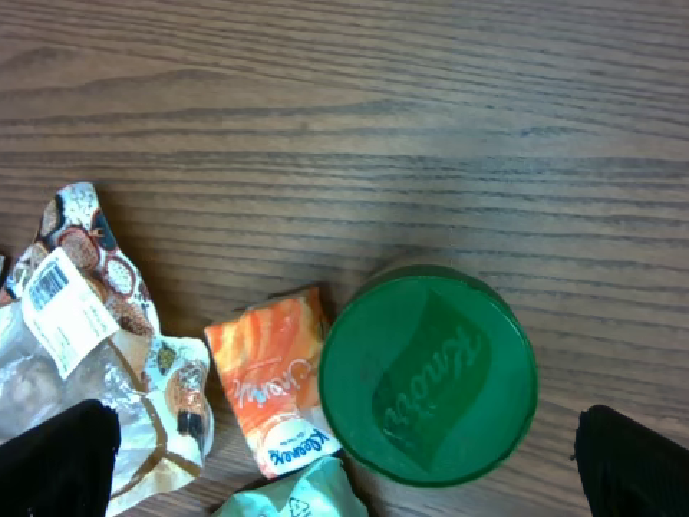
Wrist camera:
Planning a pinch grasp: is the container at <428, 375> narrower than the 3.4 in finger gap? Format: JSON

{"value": true}

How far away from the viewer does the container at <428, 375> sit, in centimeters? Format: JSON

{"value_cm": 13.7}

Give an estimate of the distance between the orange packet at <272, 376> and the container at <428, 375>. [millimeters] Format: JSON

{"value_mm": 86}

